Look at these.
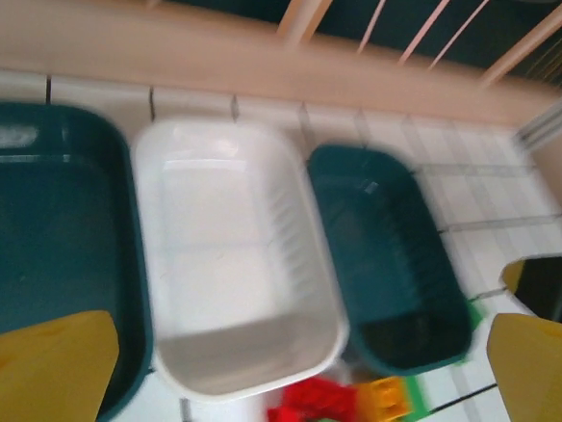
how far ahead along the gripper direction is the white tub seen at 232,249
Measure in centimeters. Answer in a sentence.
Ignoring sideways offset, the white tub seen at 232,249 is ahead of the fingertips along the gripper's axis by 24.8 cm.
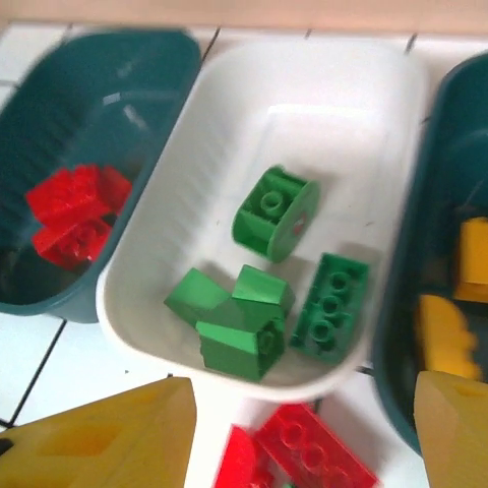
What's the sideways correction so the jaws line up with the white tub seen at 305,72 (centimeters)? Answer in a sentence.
The lateral move that lines the hand up with the white tub seen at 305,72 is 0.5 cm right.
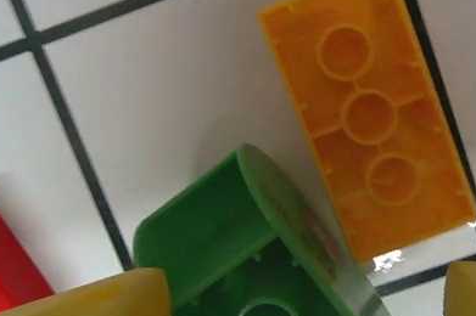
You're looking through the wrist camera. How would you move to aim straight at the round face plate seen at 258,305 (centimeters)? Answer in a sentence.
Lining up the fingers on the round face plate seen at 258,305 means moving them 0.9 cm left and 0.6 cm down.
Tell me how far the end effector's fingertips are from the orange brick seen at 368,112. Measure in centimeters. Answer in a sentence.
The orange brick seen at 368,112 lies roughly 4.3 cm from the fingertips.
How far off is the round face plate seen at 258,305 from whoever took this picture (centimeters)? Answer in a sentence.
From where the picture was taken, the round face plate seen at 258,305 is about 9.8 cm away.
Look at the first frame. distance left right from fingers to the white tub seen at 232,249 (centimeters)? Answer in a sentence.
Relative to the jaws, the side-to-side position of the white tub seen at 232,249 is 6.7 cm left.
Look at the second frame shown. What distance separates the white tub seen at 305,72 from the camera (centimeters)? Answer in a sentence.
Seen from the camera, the white tub seen at 305,72 lies at a depth of 30.6 cm.
